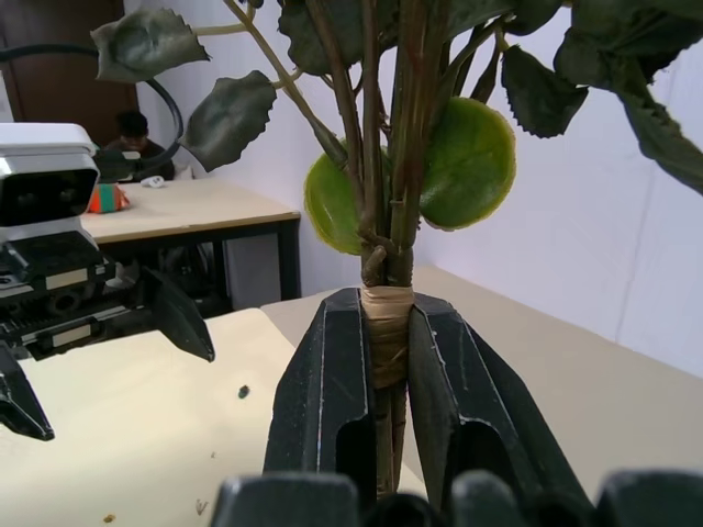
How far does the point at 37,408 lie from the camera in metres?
0.17

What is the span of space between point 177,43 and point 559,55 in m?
0.10

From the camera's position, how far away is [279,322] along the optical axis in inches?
26.80

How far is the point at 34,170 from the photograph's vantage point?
18.9 cm

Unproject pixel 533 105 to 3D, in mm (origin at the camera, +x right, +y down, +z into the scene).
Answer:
(49, -41, 112)

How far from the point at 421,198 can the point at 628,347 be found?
2.014 feet

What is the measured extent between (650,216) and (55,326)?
616mm

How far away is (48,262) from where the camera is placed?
198 mm

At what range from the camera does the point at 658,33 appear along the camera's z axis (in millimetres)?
86

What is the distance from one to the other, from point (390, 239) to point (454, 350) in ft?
0.10

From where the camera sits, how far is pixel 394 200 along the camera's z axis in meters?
0.09

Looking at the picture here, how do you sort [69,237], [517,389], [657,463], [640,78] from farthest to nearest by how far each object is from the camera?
[657,463]
[69,237]
[640,78]
[517,389]

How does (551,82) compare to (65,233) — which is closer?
(551,82)

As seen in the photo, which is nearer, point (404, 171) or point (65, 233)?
point (404, 171)

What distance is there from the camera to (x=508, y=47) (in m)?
0.11

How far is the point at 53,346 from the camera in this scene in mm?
201

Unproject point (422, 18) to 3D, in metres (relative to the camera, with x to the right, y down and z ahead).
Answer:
(0.015, -0.047, 0.082)

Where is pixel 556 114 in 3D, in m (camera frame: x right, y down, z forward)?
(0.054, -0.039, 0.111)

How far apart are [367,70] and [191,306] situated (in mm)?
190

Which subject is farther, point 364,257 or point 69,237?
point 69,237

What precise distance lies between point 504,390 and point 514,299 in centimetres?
71.0

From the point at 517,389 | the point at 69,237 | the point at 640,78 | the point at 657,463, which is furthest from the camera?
the point at 657,463

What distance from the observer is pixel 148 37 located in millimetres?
123
